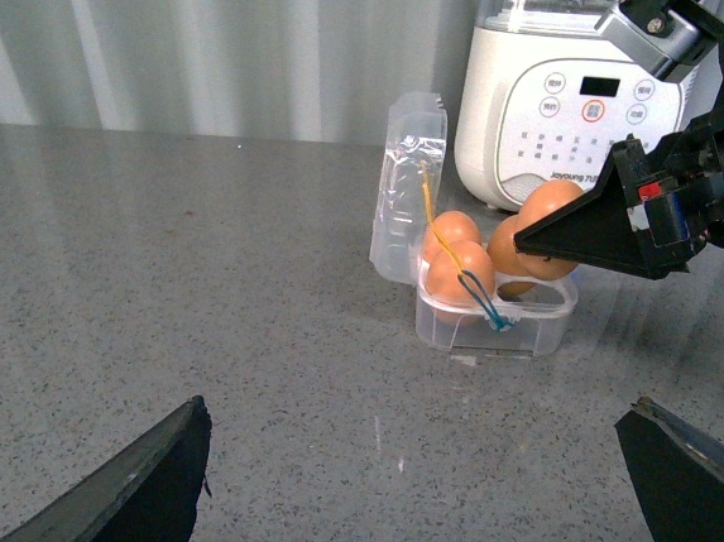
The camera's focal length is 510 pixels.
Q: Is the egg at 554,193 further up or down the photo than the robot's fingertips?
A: The egg at 554,193 is further up in the photo.
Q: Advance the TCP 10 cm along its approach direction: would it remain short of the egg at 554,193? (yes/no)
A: Yes
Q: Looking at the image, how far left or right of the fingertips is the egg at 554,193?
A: I'd say 0.093 m right.
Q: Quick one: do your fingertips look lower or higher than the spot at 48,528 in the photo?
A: The fingertips are higher in the photo.
